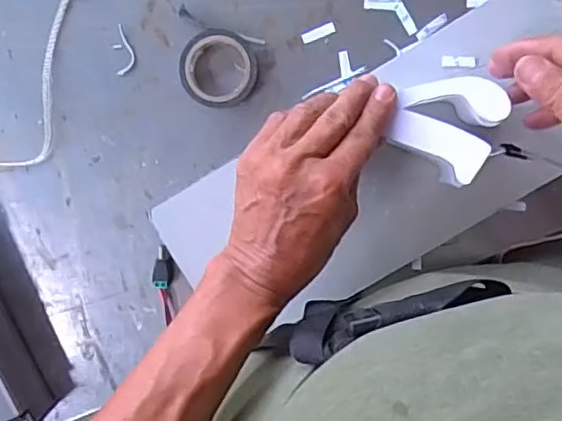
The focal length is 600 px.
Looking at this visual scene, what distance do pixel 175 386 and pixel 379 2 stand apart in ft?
0.993

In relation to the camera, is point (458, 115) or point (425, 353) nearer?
point (425, 353)

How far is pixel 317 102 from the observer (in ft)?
1.275

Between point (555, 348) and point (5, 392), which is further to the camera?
point (5, 392)

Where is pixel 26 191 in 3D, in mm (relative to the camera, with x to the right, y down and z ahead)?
(-203, -15, 472)

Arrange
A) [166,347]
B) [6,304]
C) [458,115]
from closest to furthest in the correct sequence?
[166,347] → [458,115] → [6,304]

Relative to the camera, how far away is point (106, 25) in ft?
1.473

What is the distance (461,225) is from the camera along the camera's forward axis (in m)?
0.461

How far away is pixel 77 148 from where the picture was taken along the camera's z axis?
18.33 inches

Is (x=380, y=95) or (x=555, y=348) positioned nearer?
(x=555, y=348)

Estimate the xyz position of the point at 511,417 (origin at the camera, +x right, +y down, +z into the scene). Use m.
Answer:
(0.091, 0.082, 0.238)

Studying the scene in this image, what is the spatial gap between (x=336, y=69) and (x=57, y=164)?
0.231 metres

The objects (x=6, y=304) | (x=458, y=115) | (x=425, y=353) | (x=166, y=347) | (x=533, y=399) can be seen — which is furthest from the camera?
(x=6, y=304)

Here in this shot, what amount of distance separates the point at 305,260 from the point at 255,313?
0.045 meters

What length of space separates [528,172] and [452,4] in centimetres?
13.6

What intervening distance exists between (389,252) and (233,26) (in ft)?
0.694

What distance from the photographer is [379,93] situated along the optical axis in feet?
1.280

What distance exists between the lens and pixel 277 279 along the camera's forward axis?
1.222ft

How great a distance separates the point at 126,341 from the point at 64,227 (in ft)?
0.345

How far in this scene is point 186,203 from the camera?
0.464 m

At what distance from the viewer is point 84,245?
0.477 meters

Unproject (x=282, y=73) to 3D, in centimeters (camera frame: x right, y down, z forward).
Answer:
(0.1, -10.5, 45.0)

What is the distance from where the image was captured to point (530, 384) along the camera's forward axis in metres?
0.248
